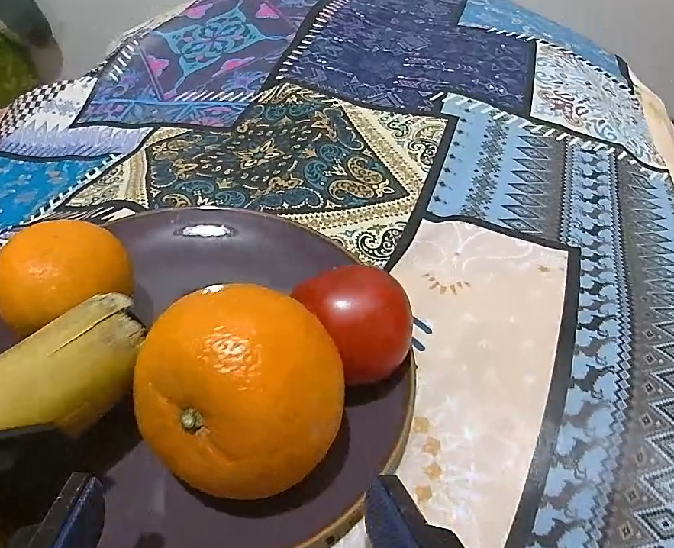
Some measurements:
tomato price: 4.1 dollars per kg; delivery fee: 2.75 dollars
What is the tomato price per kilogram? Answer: The tomato price is 4.1 dollars per kilogram.
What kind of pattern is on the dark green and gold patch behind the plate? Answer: Paisley and ornate swirls
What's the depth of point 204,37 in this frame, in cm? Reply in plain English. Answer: I'd say 44.4 centimetres.
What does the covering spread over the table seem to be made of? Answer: It seems to be made of printed fabric.
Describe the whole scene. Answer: A dark plate holding two orange citrus fruits, a red tomato and a yellow banana-like fruit sits on a table. The table is covered with a colorful patchwork-print cloth, and dark gripper tips show at the bottom edge.
